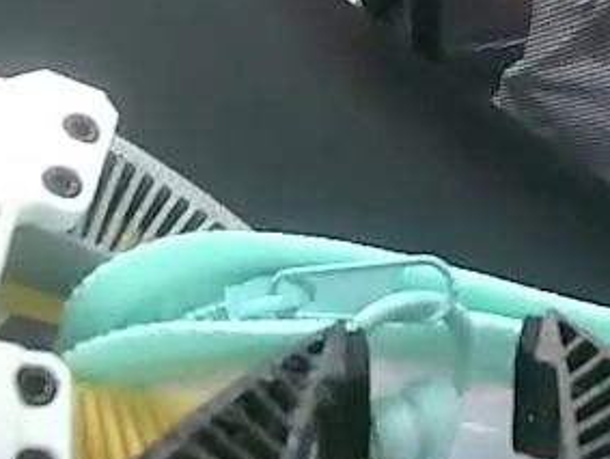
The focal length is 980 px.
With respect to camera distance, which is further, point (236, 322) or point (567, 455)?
point (236, 322)

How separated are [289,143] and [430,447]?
400 millimetres

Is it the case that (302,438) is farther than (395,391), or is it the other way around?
(395,391)

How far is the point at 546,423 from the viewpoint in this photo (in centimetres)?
11.1

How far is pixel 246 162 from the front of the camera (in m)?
0.514

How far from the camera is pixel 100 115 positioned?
0.157 m

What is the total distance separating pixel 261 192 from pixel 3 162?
1.154ft

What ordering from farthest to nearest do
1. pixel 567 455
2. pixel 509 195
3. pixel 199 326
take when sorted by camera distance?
pixel 509 195 → pixel 199 326 → pixel 567 455

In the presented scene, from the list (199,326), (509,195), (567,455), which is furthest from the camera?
(509,195)

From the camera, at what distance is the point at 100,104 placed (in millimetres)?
158

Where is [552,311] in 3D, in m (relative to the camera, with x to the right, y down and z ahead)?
(0.033, 0.011, 0.127)

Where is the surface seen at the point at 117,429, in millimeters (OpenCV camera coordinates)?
(-25, 27, 140)

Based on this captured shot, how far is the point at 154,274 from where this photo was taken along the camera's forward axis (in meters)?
0.144

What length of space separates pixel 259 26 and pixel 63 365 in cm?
53.0

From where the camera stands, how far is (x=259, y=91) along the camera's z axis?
0.574m

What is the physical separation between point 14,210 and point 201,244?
0.083 ft

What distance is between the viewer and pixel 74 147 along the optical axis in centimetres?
15.2

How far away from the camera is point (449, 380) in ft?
0.469

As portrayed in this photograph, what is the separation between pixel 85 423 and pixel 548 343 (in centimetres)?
6.4

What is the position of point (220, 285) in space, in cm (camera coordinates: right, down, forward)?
(-1.2, 0.8, 14.3)

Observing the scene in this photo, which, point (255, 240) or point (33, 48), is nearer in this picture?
point (255, 240)

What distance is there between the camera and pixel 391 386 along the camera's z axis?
0.140 meters

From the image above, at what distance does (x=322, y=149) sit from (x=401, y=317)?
0.409 m
